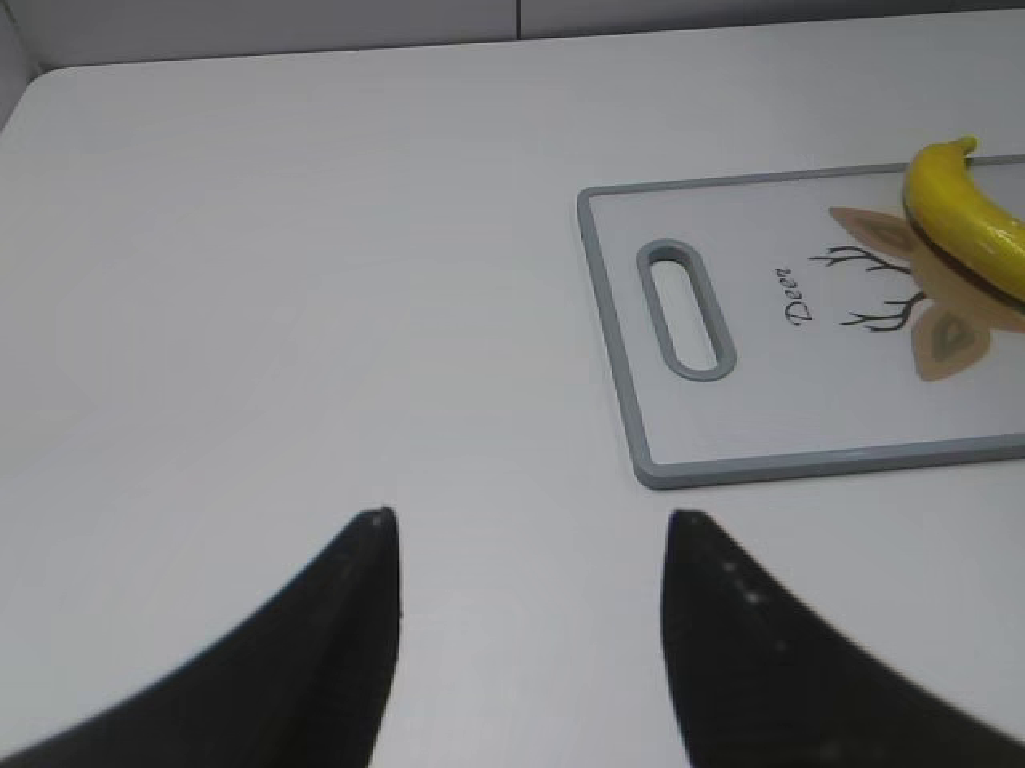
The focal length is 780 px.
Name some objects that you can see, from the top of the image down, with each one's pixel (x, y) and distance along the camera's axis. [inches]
- yellow banana: [940, 196]; 18.5 in
- white cutting board: [849, 344]; 17.1 in

